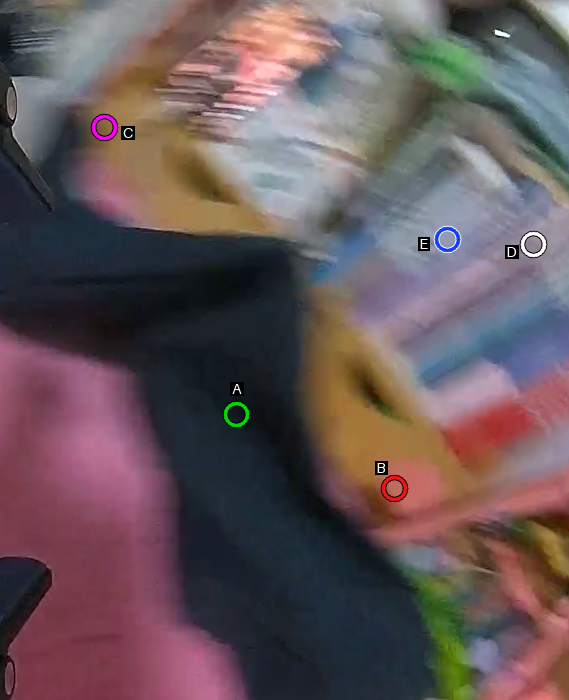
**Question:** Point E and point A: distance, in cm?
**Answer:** roughly 30 centimeters

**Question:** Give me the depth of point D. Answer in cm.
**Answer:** roughly 49 centimeters

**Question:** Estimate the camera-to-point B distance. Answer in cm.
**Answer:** roughly 41 centimeters

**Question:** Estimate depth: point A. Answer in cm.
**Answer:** roughly 29 centimeters

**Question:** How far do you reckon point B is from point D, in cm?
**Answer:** roughly 25 centimeters

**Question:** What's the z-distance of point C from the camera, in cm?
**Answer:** roughly 54 centimeters

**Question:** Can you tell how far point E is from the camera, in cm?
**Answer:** roughly 50 centimeters

